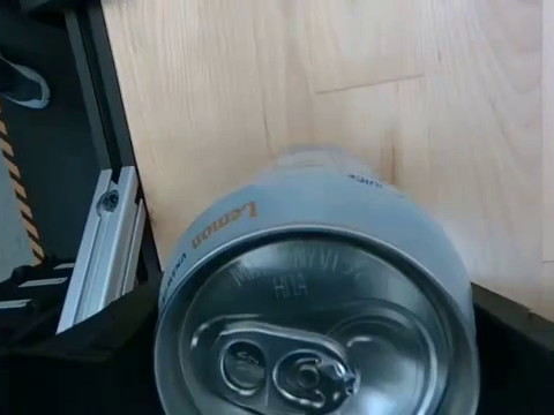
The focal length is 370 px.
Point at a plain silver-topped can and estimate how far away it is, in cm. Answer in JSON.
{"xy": [317, 324], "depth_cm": 6.7}
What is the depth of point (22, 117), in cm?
108.5
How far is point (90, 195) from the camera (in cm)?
111.3
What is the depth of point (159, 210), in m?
0.191
